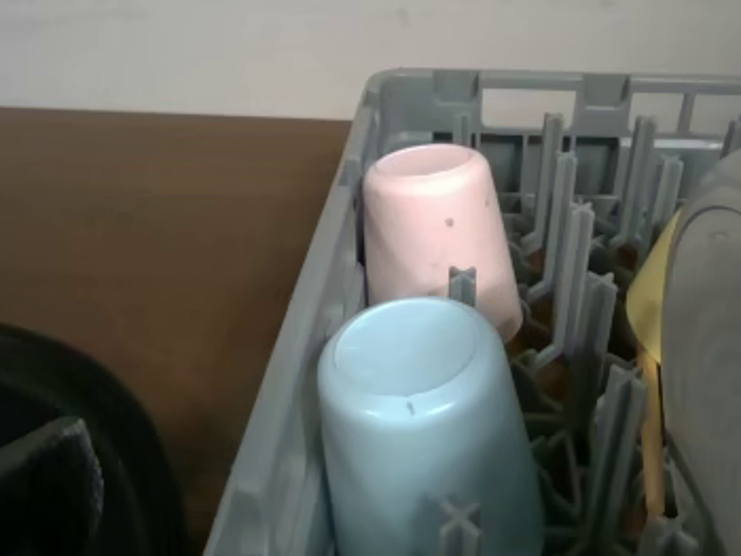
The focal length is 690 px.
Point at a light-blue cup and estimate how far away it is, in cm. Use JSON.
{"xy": [424, 430], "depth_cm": 18.7}
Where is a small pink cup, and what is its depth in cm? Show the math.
Pixel: (430, 197)
Edges: (364, 252), (505, 238)
Size in pixels = sqrt((505 - 364)^2 + (252 - 238)^2) = 142 px
True size ≈ 6.4 cm
Depth = focal length * true size / size in pixels = 690 * 6.4 / 142 = 31.1 cm
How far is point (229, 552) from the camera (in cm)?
16.1
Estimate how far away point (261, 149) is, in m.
0.578
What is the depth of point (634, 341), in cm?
32.2
